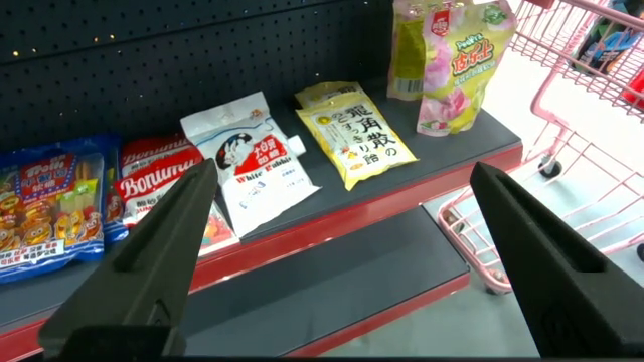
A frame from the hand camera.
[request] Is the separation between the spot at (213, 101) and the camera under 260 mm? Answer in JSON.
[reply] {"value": false}
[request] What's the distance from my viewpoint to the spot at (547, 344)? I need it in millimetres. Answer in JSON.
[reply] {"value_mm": 86}
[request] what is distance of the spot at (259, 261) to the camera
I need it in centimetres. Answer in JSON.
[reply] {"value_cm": 46.5}
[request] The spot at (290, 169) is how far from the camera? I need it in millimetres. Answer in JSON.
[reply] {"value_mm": 491}
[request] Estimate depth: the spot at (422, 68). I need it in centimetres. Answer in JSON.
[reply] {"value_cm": 60.1}
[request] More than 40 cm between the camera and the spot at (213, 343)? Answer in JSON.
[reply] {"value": true}
